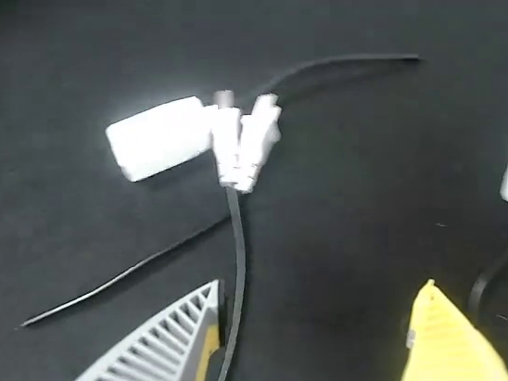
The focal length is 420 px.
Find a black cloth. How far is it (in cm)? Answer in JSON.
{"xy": [375, 199], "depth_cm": 21.1}
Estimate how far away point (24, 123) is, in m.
0.249
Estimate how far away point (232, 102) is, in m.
0.221
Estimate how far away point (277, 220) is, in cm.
21.2
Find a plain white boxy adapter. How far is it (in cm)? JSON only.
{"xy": [153, 141], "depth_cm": 21.9}
